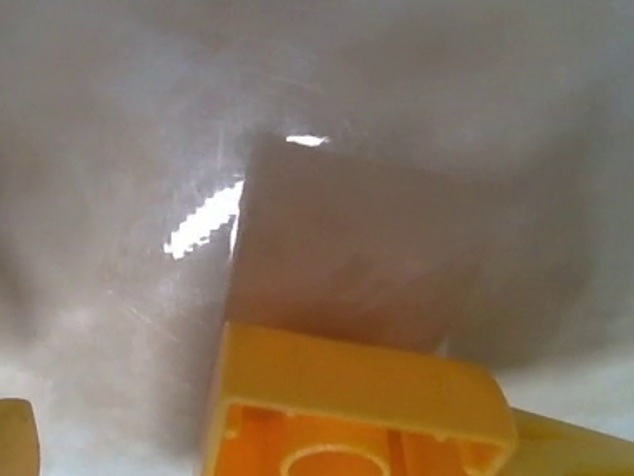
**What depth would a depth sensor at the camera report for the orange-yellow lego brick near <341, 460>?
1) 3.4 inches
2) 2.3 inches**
1

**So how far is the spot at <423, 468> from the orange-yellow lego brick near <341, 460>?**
0.4 inches.

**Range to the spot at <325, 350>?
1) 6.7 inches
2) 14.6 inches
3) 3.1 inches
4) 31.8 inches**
3

